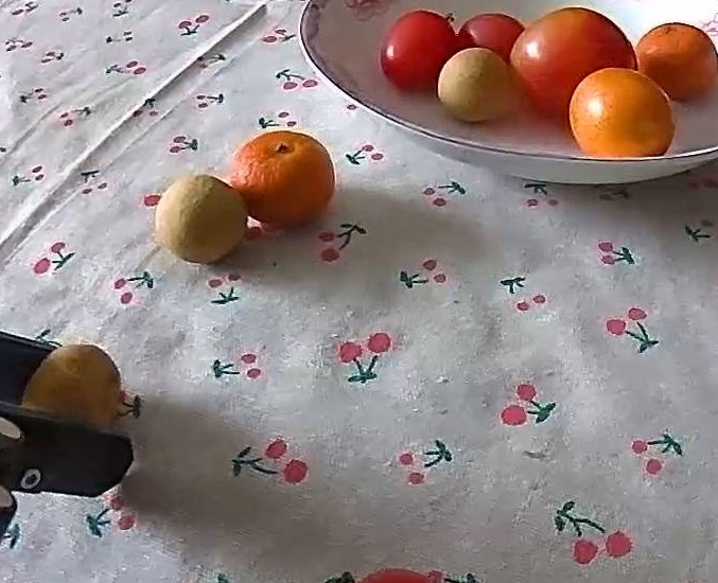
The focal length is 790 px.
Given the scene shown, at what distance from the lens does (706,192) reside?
0.851ft

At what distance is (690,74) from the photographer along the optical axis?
0.886 ft

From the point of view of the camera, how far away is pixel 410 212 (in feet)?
0.840

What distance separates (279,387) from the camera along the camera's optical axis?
0.209 meters

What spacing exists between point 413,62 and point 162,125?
0.099 m

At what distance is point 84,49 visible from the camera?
13.81 inches

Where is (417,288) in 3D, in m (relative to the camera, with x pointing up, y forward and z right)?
(0.001, 0.233, 0.017)

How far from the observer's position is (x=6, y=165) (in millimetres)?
291

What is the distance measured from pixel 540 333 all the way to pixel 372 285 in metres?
0.051

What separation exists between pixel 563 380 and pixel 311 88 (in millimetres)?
166

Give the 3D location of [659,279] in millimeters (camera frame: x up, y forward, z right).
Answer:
(6, 231, 91)

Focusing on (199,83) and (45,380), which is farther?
(199,83)

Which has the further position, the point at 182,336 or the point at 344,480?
the point at 182,336

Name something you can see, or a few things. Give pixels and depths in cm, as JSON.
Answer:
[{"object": "smaller tan fruit", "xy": [73, 387], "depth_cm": 18.9}]

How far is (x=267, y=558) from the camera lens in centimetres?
17.6

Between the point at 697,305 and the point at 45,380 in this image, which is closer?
the point at 45,380

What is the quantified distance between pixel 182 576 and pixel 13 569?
0.152 feet

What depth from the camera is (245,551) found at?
0.581 ft
